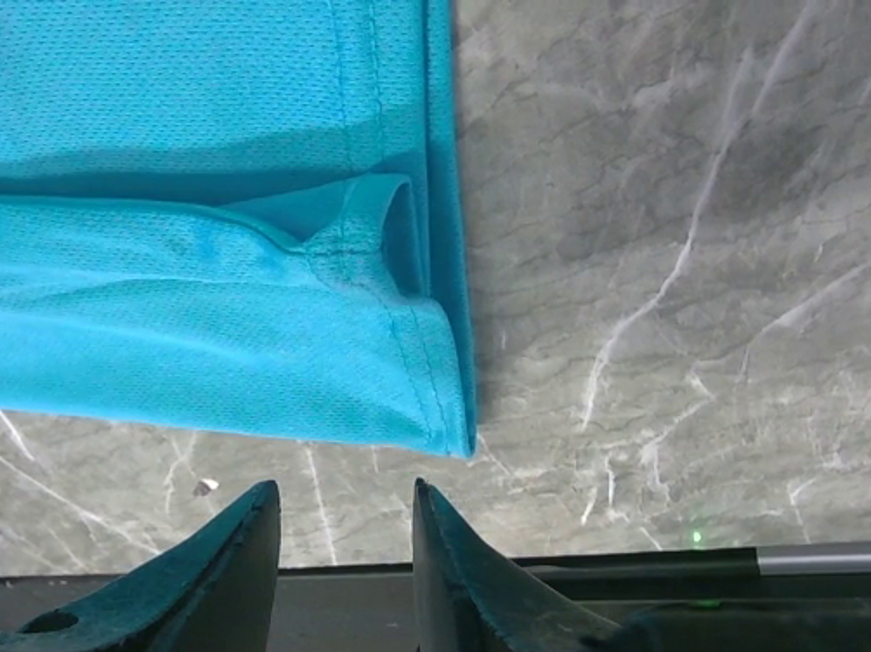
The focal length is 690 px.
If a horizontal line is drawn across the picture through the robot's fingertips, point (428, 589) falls below it.
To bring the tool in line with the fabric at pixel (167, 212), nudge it left.
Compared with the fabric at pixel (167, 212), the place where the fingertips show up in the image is lower.
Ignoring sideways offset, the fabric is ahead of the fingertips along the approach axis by 0.048 meters.
